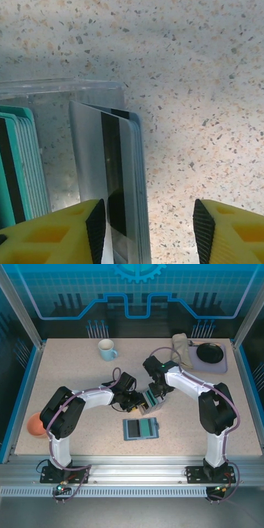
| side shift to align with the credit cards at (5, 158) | 0.060 m to the left |
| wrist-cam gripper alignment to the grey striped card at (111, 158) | 0.016 m to the left / 0.017 m up |
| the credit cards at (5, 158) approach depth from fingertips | 0.010 m |
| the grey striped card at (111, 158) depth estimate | 0.096 m |
